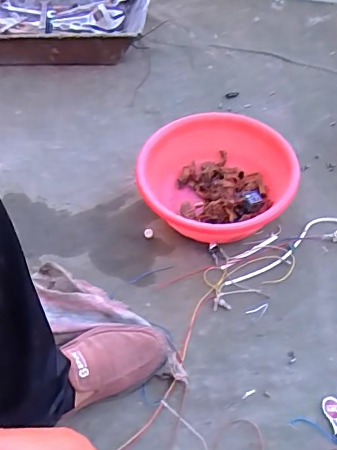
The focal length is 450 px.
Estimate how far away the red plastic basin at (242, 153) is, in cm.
76.5
